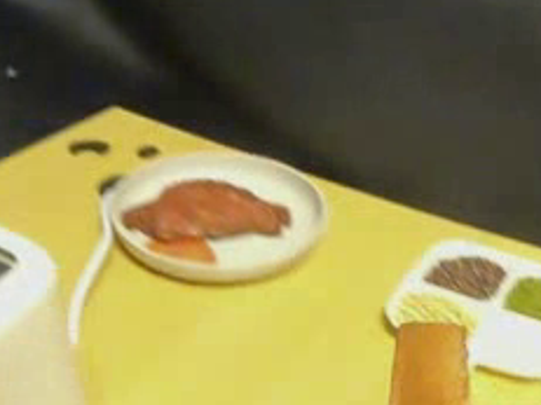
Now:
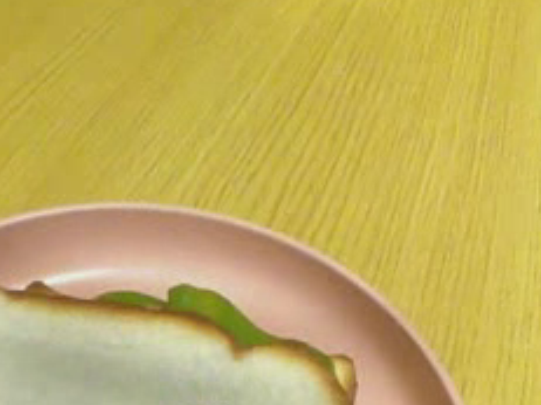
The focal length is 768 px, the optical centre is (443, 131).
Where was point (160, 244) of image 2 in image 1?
out of view
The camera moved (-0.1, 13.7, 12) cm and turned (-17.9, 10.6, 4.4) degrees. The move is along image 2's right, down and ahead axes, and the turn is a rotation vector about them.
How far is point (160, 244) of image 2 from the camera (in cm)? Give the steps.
In image 1: out of view, so can't triangulate
Depth by eye ≈ 24.4 cm
